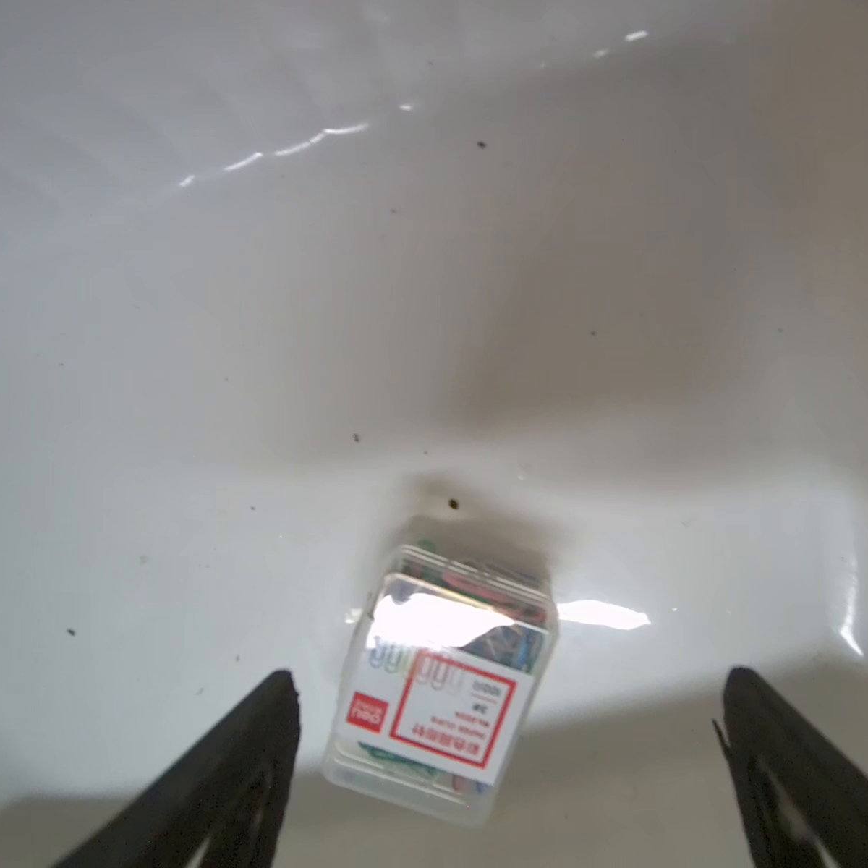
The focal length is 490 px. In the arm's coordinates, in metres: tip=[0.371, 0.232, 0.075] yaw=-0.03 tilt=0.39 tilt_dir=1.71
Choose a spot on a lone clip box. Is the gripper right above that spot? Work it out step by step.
Lone clip box: at (447, 675)
Spot straight below the gripper: (516, 610)
Offset right in the picture ≈ -0.019 m
Offset up in the picture ≈ -0.018 m
Picture right, in the arm's axes = (cos(yaw), sin(yaw)) = (cos(-0.03), sin(-0.03)) = (1.000, -0.030)
Picture up, in the arm's axes = (-sin(yaw), cos(yaw)) = (0.030, 1.000)
Move = offset right × picture right + offset up × picture up = -0.019 × (1.000, -0.030) + (-0.018) × (0.030, 1.000) = (-0.020, -0.017) m
Target = tip + move = (0.371, 0.232) + (-0.020, -0.017) = (0.351, 0.215) m
Length of the move = √((-0.020)² + (-0.017)²) = 0.026 m
Lined up (within 0.02 m)? 0.026 ≥ 0.02, so no
